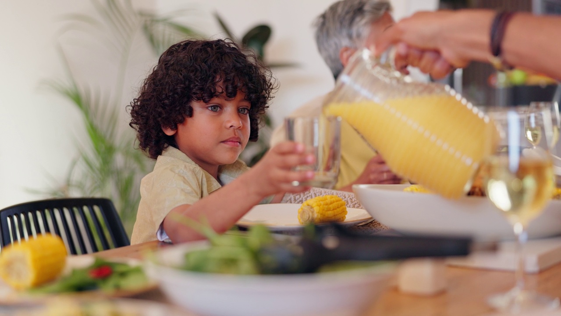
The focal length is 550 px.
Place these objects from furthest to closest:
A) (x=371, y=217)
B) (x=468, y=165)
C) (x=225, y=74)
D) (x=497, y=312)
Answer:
(x=225, y=74)
(x=371, y=217)
(x=468, y=165)
(x=497, y=312)

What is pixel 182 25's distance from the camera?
3.38 meters

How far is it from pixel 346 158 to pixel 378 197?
1361 millimetres

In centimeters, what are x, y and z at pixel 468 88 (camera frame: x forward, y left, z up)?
(445, -153, 56)

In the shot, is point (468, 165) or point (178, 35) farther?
point (178, 35)

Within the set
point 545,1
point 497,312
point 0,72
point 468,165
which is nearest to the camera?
point 497,312

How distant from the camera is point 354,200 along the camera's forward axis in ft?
4.32

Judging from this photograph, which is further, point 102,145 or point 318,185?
point 102,145

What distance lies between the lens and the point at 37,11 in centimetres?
267

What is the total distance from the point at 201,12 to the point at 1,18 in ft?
4.49

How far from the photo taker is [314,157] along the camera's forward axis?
70cm

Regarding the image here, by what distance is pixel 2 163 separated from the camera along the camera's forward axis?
254 centimetres

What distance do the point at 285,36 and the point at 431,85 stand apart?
9.38 feet

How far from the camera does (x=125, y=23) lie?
122 inches

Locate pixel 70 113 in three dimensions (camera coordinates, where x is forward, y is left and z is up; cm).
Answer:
(285, 110, 23)

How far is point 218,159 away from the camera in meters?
1.39

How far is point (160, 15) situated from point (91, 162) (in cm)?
117

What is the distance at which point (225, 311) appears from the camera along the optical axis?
1.53 feet

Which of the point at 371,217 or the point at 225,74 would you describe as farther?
the point at 225,74

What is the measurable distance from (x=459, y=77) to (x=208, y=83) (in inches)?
128

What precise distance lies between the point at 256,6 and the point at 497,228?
3.03 metres

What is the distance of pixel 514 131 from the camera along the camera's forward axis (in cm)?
59

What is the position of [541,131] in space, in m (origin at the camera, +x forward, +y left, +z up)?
(1.34, -0.64, 0.06)
